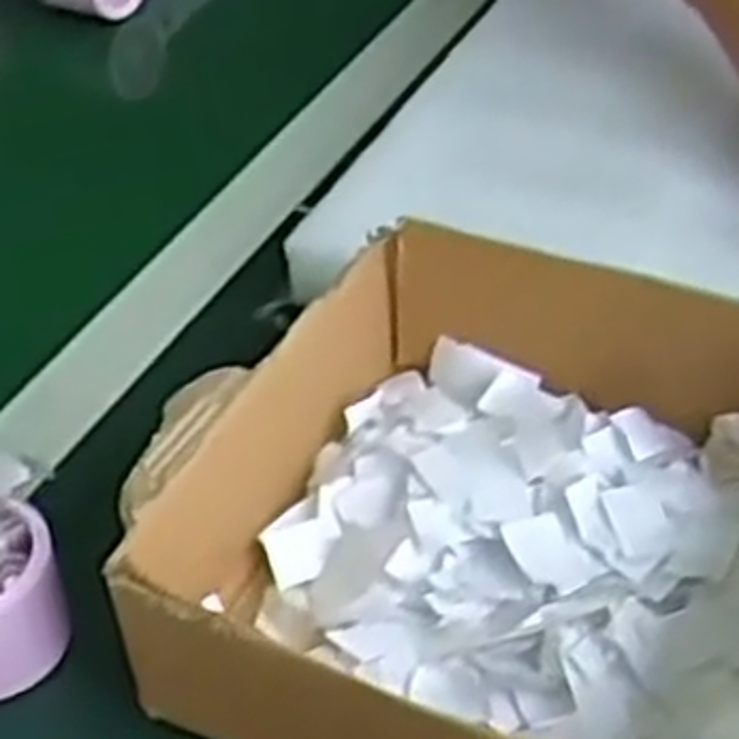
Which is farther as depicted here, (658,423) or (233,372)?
(658,423)

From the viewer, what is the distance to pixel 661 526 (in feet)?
1.594

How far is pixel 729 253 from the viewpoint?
2.047 feet

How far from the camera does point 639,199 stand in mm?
655

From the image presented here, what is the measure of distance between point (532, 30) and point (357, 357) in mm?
210

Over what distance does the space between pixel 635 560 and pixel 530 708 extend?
0.210ft

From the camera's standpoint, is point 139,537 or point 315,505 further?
point 315,505

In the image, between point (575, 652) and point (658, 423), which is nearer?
point (575, 652)

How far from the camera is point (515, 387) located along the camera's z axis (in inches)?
21.54

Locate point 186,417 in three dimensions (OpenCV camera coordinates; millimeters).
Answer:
(-60, 16, 464)

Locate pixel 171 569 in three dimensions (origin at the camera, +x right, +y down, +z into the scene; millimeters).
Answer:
(-62, 63, 443)

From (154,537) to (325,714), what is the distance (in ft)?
0.256

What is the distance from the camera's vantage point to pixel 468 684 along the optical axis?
1.503 ft

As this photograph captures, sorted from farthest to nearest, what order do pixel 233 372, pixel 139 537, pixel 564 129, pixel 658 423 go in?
pixel 564 129
pixel 658 423
pixel 233 372
pixel 139 537

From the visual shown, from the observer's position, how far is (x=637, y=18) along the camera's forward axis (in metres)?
0.664

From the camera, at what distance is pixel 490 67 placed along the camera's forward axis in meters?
0.678

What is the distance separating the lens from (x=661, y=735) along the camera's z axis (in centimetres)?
43.6

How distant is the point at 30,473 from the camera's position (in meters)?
0.552

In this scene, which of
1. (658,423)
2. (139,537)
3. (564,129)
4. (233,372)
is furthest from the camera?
(564,129)

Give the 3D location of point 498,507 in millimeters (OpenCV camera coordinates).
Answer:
(45, 48, 485)

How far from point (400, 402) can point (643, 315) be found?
10.1cm

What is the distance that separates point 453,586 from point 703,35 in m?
0.321

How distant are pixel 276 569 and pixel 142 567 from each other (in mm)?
85
